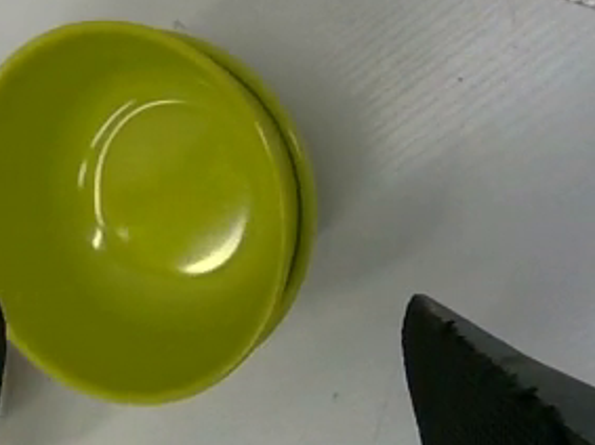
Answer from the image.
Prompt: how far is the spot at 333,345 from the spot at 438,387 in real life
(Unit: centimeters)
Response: 17.3

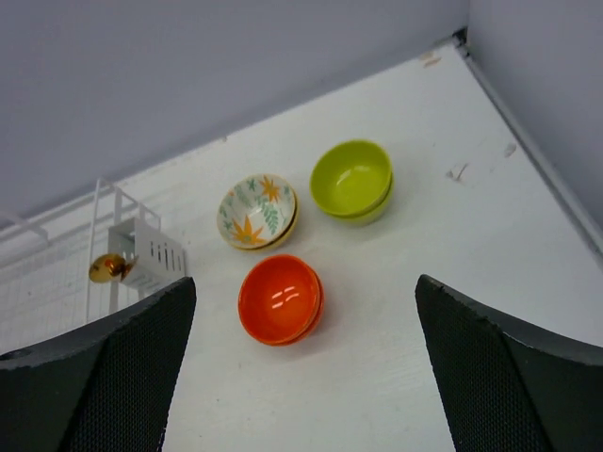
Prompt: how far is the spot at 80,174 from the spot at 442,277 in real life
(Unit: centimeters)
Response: 71.0

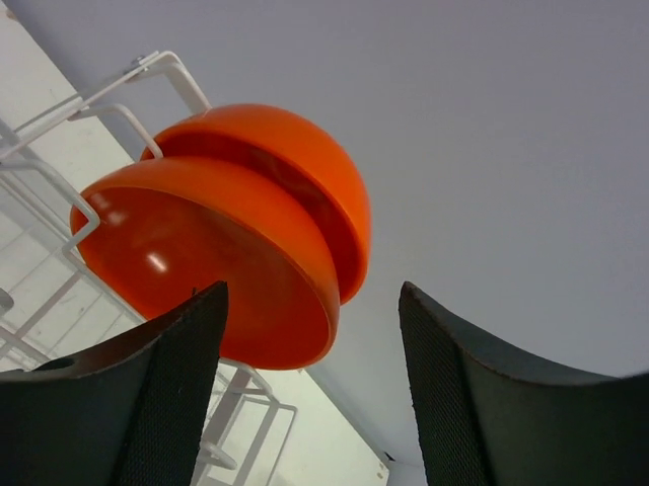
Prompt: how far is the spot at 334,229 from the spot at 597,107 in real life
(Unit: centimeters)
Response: 21.0

